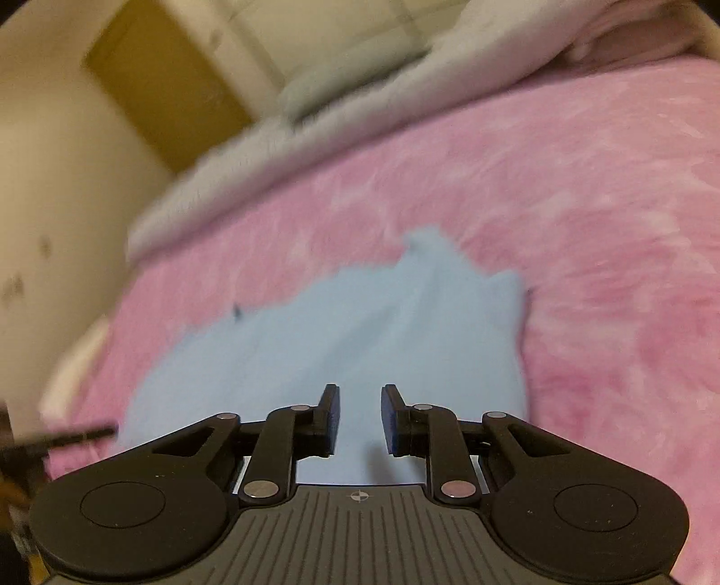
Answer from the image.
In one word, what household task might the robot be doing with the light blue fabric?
Folding

Which is farther away in this picture, the brown door panel near column 165, row 84 or the pink blanket near column 586, row 201? Reply in plain English.
Probably the brown door panel.

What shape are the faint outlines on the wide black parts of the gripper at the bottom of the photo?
They are oval.

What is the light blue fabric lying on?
A pink bedspread or blanket

